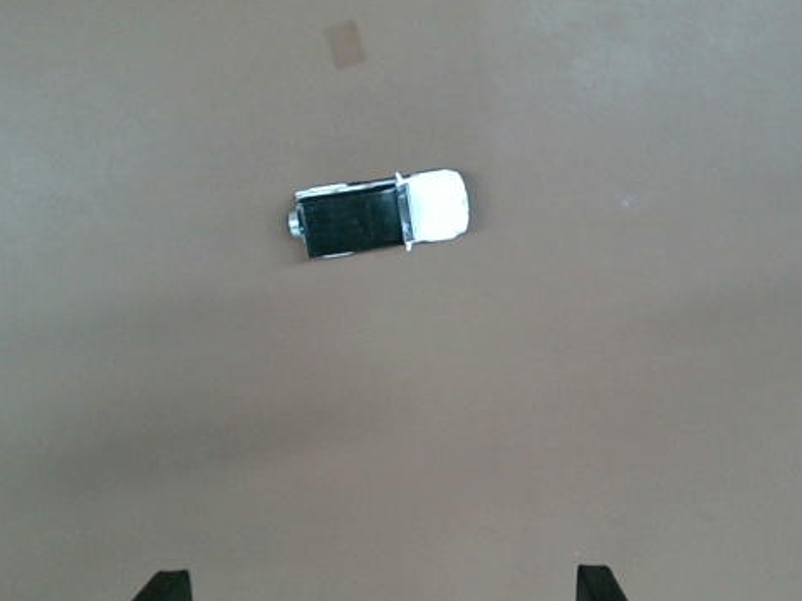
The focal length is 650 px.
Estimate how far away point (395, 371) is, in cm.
54.2
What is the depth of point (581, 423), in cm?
56.2
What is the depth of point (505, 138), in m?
0.497
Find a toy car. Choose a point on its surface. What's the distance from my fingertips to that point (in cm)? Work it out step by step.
Where the fingertips would meet: at (388, 582), depth ≈ 16.4 cm
Toy car: at (421, 207), depth ≈ 48.8 cm
Ahead = object depth − fingertip depth = 48.8 − 16.4 = 32.4 cm
Right of the fingertips ≈ 0.5 cm
Down from the fingertips ≈ -15.9 cm
Total distance = √(ahead² + right² + down²) = √(32.4² + 0.5² + (-15.9)²) = 36.1 cm
